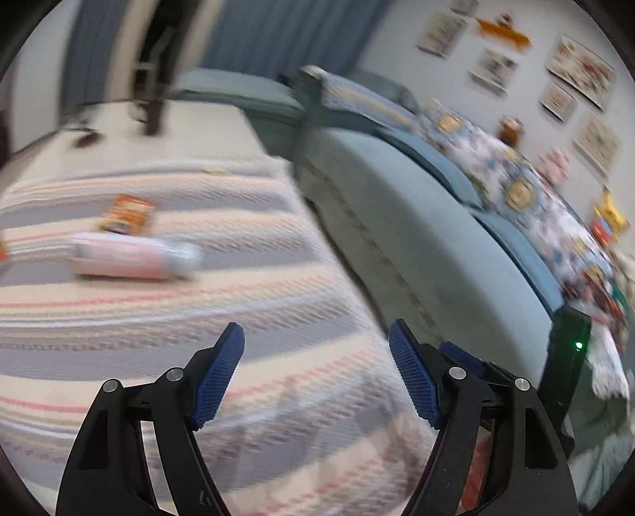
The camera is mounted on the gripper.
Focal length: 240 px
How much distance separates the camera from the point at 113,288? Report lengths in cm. 20.1 centimeters
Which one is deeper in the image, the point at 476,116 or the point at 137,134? The point at 476,116
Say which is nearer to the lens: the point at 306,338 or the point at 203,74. The point at 306,338
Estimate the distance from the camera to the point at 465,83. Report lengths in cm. 111.4 centimeters
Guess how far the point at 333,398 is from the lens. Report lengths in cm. 22.6 centimeters
